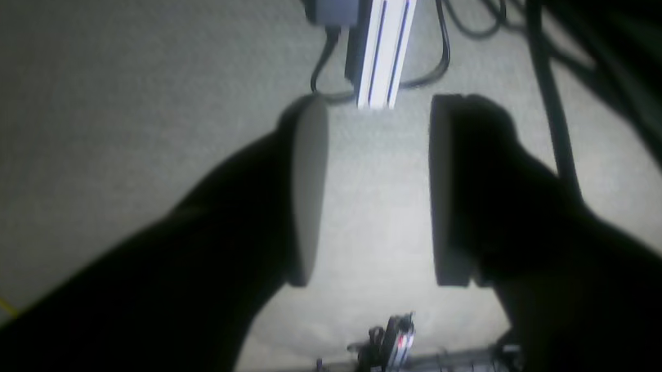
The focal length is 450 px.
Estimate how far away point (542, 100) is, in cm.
76.3
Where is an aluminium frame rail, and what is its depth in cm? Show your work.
Location: (391, 12)
Edge pixels: (372, 2), (414, 9)
Size in the image = sqrt((414 - 372)**2 + (9 - 2)**2) = 43 px
Actual size ~ 5.6 cm
Depth = focal length * actual size / size in the image = 450 * 5.6 / 43 = 58.6 cm
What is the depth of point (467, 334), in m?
1.445
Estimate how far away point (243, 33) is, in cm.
60.6
